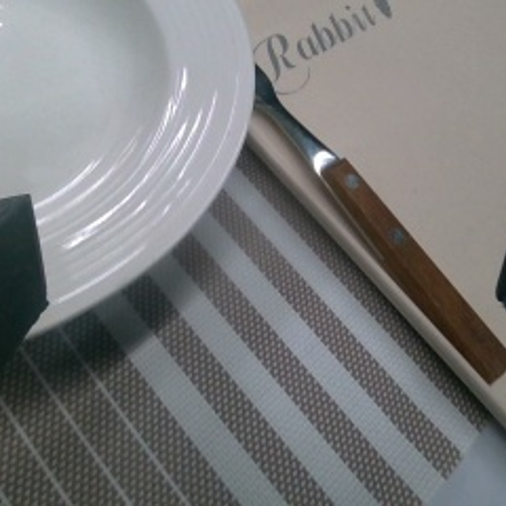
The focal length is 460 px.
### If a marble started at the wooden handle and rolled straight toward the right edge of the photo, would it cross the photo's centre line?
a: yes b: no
b

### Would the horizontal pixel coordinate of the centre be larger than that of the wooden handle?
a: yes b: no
b

